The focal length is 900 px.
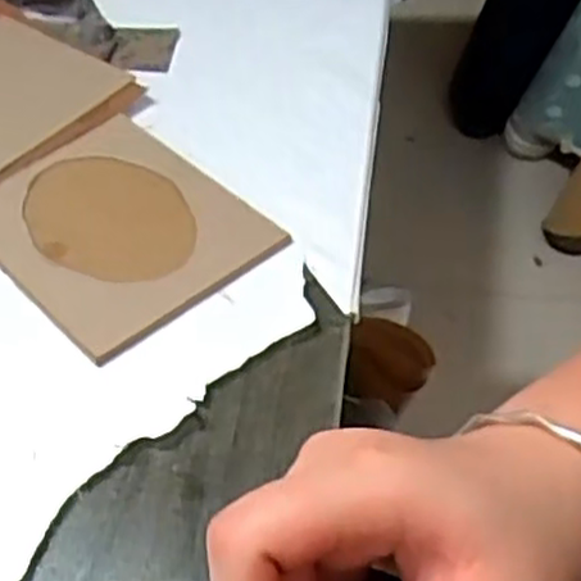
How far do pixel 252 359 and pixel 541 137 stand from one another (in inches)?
53.10

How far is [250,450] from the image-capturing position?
467 millimetres

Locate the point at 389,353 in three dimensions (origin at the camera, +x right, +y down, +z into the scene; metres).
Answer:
(0.090, 0.060, 0.871)

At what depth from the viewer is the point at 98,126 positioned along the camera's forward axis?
2.162 ft

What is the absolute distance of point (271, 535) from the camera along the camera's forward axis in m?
0.24

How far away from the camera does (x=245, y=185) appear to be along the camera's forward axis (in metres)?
0.62

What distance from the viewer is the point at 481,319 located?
61.13 inches

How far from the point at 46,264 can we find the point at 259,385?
0.534ft

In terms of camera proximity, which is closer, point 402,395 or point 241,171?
point 241,171

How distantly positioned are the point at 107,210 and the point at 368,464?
0.38 m

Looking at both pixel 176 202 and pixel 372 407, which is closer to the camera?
pixel 176 202

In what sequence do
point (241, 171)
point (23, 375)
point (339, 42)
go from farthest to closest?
point (339, 42) > point (241, 171) > point (23, 375)

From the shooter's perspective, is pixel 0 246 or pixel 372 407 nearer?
pixel 0 246

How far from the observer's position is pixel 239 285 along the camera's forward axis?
1.805 ft

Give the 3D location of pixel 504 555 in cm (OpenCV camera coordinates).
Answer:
(5.7, 7.3, 25.5)

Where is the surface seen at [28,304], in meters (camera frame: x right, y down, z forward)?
(-0.160, 0.008, 0.539)

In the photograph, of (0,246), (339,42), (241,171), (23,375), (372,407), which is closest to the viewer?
(23,375)

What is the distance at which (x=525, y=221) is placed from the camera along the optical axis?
169.2cm

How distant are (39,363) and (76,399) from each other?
0.04 m

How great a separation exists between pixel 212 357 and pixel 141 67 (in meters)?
0.31

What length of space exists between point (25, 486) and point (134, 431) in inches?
2.53

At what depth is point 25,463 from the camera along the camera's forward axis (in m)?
0.46

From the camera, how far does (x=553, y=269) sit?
161.8 centimetres
